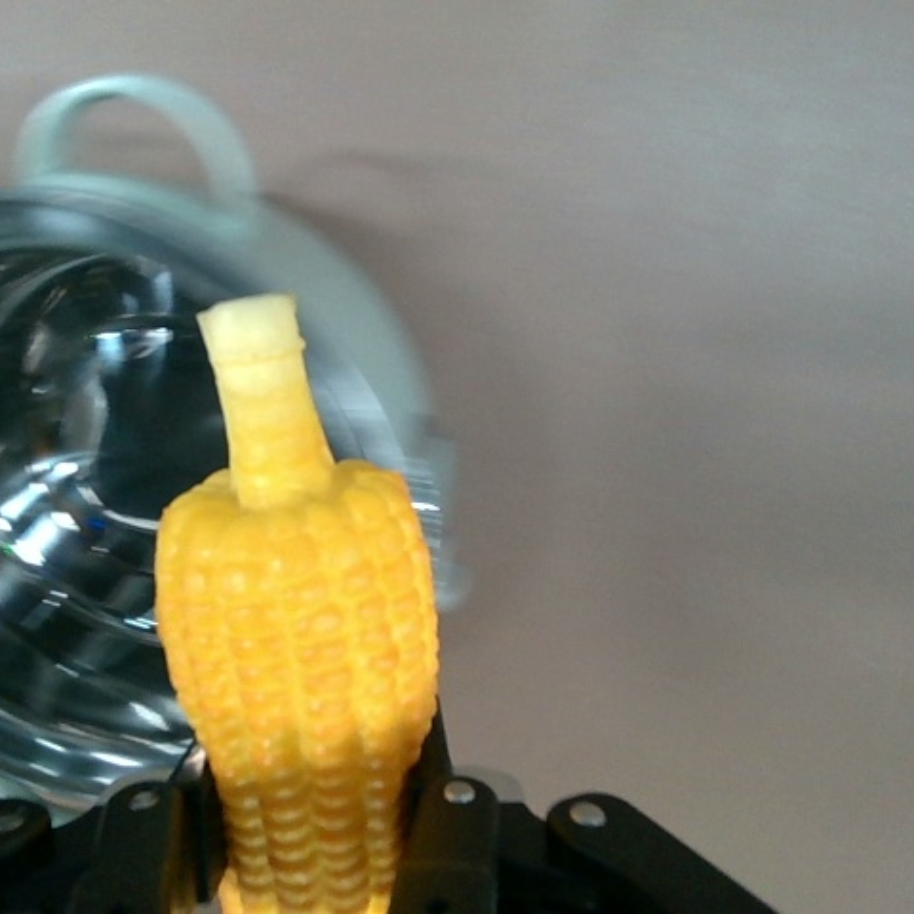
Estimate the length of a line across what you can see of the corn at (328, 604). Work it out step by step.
Physical size ≈ 4.5 cm
Endpoints: (157, 604), (433, 604)
Size in the image = 433 − 157 = 276 px
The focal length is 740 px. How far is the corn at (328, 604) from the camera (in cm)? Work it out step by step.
Distance from the camera = focal length × physical size ÷ size in the image = 740 × 4.5 ÷ 276 = 12.1 cm
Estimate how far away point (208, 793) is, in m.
0.12
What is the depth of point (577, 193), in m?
0.33
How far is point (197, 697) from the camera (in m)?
0.12
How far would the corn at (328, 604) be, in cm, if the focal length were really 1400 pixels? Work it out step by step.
Distance from the camera = focal length × physical size ÷ size in the image = 1400 × 4.5 ÷ 276 = 22.8 cm
